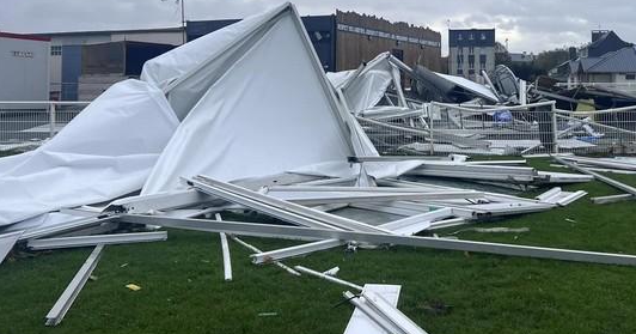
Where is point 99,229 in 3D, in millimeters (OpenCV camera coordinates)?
(-2134, 613, 7201)

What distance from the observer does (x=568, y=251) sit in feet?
19.0

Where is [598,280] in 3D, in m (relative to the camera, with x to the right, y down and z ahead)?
(2.12, 0.86, 5.23)

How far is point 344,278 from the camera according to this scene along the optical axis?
559 cm

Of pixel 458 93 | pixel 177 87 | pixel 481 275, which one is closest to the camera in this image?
pixel 481 275

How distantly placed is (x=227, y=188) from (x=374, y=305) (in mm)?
3651

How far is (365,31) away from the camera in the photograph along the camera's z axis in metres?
38.0

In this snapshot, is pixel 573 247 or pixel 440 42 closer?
pixel 573 247

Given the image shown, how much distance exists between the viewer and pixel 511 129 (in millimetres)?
16625

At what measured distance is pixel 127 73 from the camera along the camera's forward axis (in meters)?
33.3

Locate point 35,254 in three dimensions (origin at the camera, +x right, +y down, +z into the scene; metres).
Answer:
(-2.54, 0.79, 6.65)

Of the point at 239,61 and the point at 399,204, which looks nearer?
the point at 399,204

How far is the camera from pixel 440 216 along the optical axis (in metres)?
7.51

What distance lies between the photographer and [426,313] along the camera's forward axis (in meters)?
4.67

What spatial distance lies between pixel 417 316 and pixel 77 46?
39.5m

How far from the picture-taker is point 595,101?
20.9 metres

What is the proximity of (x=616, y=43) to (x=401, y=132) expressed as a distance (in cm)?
5714

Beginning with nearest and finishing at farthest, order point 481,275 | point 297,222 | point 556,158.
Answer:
point 481,275 < point 297,222 < point 556,158

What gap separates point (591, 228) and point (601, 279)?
2.15m

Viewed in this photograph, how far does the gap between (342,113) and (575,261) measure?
5948mm

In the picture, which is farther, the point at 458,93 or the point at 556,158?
the point at 458,93

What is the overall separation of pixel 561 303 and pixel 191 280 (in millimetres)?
2788

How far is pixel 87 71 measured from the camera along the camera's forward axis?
1377 inches
